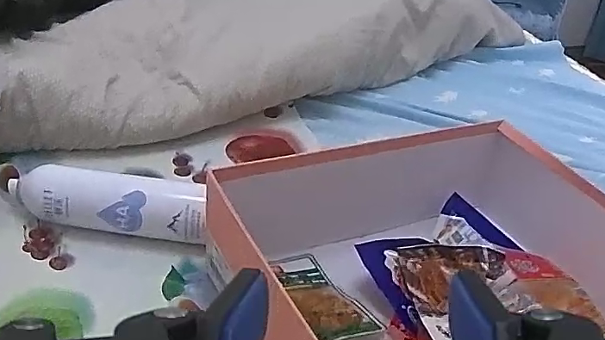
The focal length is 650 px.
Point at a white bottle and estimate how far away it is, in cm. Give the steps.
Position in the image: (61, 194)
Edges: (104, 231), (112, 172)
Span in pixels = √((112 − 104)² + (231 − 172)²) = 60 px
Actual span ≈ 5.7 cm
Distance from the camera = focal length × actual span / span in pixels = 650 × 5.7 / 60 = 61.8 cm
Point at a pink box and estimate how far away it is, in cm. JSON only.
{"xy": [291, 205], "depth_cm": 59.5}
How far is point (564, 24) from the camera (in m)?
2.602
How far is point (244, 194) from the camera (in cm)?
56.0
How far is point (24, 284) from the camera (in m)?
0.520
